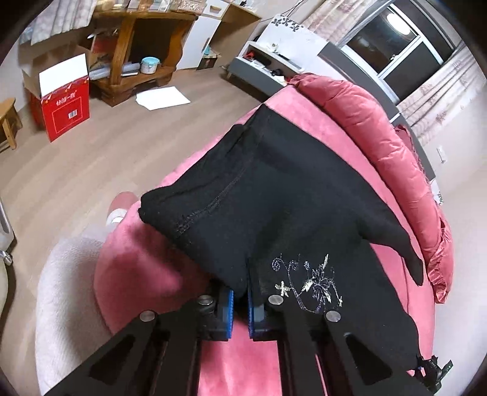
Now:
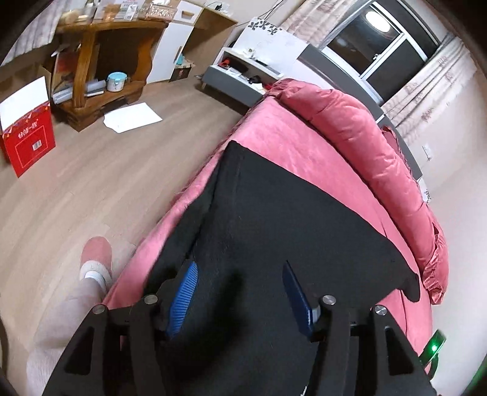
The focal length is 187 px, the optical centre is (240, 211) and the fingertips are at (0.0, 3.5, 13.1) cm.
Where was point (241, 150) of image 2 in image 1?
[269, 111]
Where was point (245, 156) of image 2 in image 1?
[272, 115]
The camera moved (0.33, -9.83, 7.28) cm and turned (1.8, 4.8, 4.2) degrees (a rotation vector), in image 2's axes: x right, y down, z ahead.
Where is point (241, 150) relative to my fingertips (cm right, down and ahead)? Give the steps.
In image 1: (269, 111)
Lens distortion: too large to triangulate
Depth ≈ 26.8 cm
Right of the camera ≈ 0.2 cm
Down from the camera ≈ -9.1 cm
Offset = (right, down, depth) - fingertips = (0.2, -9.1, 26.8) - (0.0, 3.5, 13.1) = (0.2, -12.6, 13.7) cm
Between the fingers? no
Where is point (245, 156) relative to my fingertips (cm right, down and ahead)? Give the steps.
In image 1: (272, 115)
Lens distortion: too large to triangulate
Depth ≈ 26.5 cm
Right of the camera ≈ 0.8 cm
Down from the camera ≈ -8.2 cm
Offset = (right, down, depth) - fingertips = (0.8, -8.2, 26.5) - (0.0, 3.5, 13.1) = (0.8, -11.7, 13.4) cm
Between the fingers? no
